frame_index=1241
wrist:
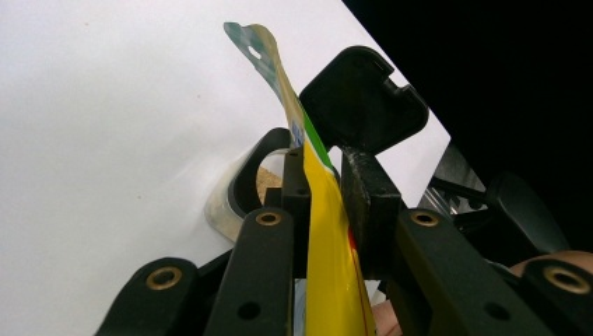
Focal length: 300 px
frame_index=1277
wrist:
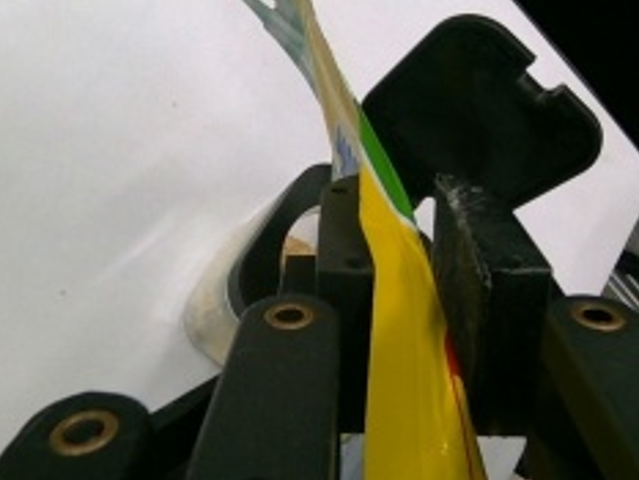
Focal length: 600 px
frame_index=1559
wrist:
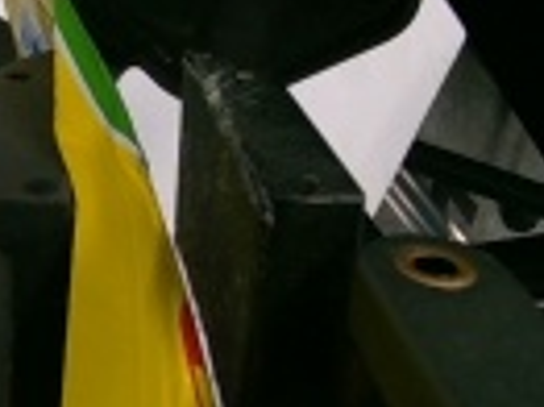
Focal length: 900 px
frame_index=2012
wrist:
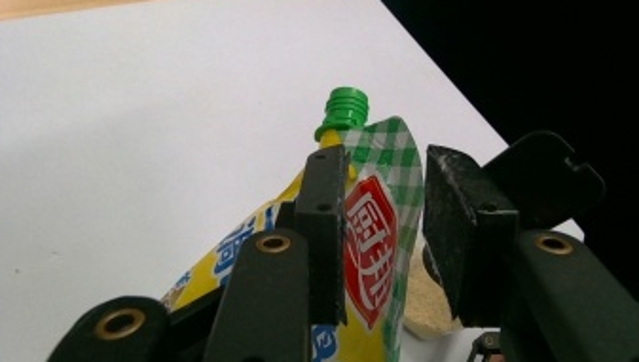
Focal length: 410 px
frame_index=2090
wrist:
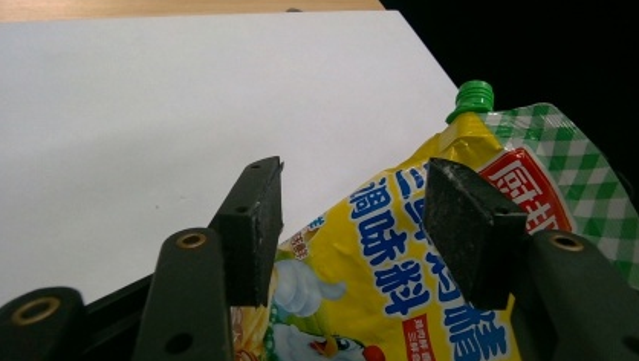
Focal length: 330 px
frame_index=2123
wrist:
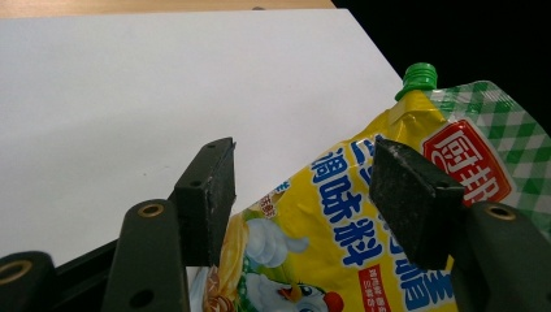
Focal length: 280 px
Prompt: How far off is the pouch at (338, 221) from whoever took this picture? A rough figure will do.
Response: Its depth is about 14 centimetres.

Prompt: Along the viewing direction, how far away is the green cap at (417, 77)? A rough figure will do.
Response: Around 15 centimetres.

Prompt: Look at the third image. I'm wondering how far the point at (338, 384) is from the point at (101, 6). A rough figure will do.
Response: I'd say 15 centimetres.

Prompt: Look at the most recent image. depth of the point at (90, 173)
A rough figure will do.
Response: That's 20 centimetres.

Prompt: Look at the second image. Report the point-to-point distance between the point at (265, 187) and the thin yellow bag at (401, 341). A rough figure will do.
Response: The distance is about 24 centimetres.

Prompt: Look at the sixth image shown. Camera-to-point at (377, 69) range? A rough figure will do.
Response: About 53 centimetres.

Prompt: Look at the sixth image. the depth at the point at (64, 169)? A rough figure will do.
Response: Around 19 centimetres.

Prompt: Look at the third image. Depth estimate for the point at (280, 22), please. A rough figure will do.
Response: Maybe 21 centimetres.

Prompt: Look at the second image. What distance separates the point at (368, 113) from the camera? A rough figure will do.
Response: It's about 23 centimetres away.

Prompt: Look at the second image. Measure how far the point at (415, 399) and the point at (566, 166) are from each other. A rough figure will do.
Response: Around 16 centimetres.

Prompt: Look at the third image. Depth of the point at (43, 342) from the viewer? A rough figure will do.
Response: Looks like 8 centimetres.

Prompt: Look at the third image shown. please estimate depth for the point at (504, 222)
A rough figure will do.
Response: Its depth is about 174 centimetres.

